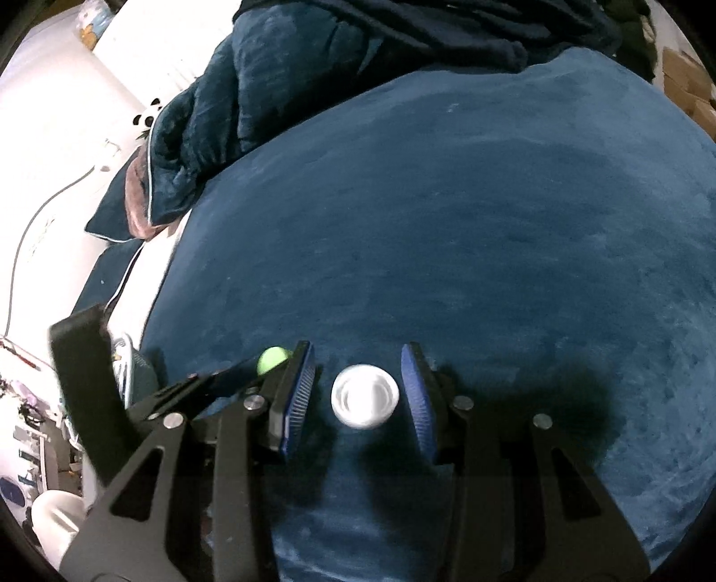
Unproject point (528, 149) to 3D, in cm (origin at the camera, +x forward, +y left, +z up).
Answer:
(20.1, -16.9, 13.0)

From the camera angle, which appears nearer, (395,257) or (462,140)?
(395,257)

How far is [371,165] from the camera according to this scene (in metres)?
0.311

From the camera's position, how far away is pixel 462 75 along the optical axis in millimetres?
334

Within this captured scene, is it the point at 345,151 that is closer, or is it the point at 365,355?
the point at 365,355

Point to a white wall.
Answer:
(54,148)

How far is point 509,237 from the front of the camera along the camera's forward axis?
175 mm

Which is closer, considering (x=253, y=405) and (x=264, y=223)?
(x=253, y=405)

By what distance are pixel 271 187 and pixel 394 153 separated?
0.230m

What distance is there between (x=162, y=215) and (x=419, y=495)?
0.806 metres

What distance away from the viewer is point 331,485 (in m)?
0.150

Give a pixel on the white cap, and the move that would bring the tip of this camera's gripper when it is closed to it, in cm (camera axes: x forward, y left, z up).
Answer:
[365,396], offset (3.3, -0.7, -3.3)

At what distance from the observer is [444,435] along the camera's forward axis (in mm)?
67

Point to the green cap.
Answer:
(272,359)

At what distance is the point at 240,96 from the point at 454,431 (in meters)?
0.718

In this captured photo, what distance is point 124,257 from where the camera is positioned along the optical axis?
0.802 metres

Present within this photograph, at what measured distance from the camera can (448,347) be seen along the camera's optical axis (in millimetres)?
163

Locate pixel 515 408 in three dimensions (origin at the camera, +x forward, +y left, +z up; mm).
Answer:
(122, -90, -68)

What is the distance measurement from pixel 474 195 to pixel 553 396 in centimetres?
16.9

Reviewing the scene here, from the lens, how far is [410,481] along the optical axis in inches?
5.11
